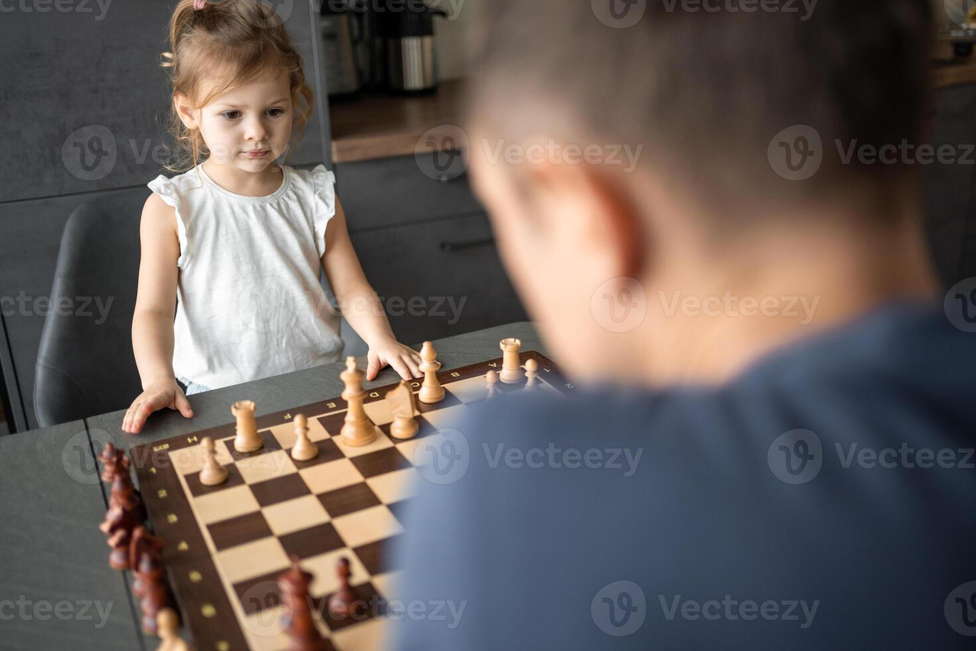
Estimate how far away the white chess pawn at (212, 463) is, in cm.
104.2
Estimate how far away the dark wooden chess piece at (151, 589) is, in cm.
82.8
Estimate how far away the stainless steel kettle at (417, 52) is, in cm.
284.2
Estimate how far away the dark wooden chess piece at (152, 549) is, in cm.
87.9
